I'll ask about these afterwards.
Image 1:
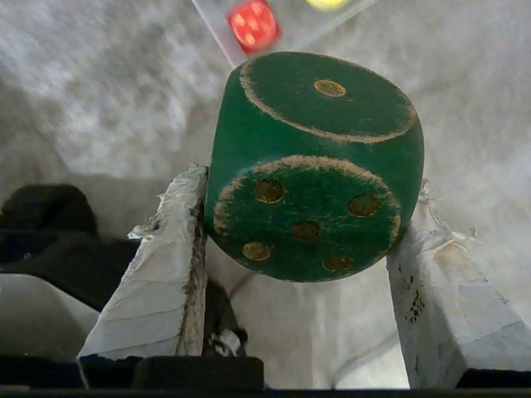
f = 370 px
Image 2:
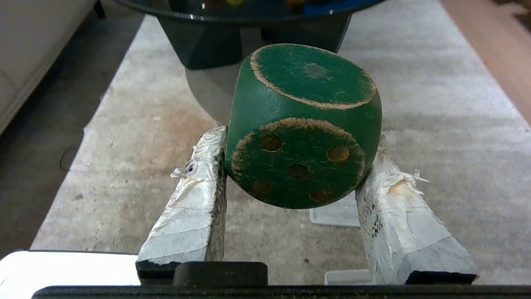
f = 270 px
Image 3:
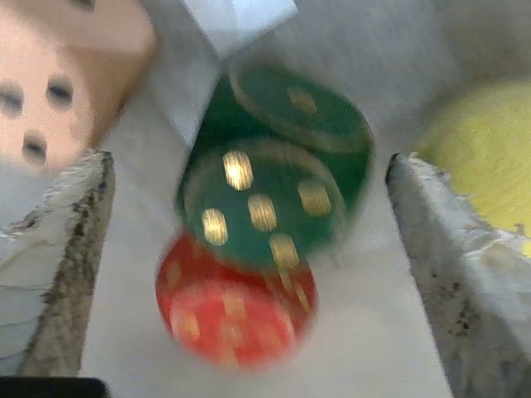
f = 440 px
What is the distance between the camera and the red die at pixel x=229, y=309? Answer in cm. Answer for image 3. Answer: 15.1
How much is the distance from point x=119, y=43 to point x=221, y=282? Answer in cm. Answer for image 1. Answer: 36.6
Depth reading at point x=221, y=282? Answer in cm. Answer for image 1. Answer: 58.9
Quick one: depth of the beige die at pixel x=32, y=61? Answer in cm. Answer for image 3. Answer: 10.9
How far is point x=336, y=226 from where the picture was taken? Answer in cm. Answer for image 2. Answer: 71.8
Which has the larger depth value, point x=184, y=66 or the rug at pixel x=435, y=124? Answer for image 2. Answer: point x=184, y=66
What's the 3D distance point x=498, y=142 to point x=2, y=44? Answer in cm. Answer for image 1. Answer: 66.2
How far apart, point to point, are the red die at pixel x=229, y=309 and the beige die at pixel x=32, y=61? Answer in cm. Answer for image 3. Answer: 9.8
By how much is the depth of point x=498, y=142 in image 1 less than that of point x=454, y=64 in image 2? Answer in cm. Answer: 60.4
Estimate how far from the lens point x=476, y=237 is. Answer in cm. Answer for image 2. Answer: 69.8
